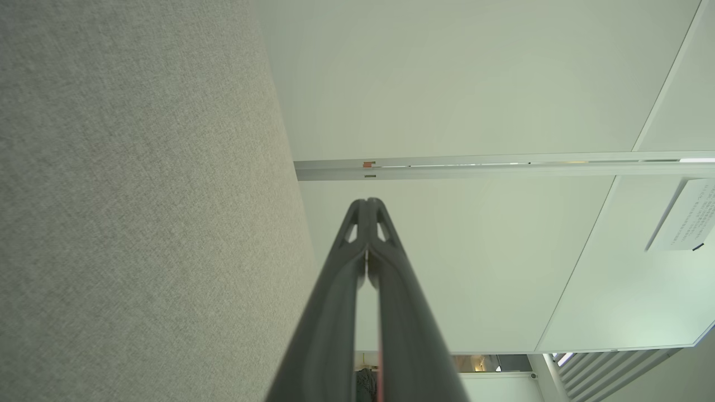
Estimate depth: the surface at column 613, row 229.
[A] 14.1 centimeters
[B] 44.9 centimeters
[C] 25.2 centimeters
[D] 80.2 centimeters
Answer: D
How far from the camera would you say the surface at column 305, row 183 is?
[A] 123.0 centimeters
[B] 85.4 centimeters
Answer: B
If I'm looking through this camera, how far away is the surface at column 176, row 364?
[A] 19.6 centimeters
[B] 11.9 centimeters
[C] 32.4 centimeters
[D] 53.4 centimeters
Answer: A
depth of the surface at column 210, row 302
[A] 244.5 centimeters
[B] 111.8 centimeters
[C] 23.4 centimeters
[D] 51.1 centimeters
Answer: C
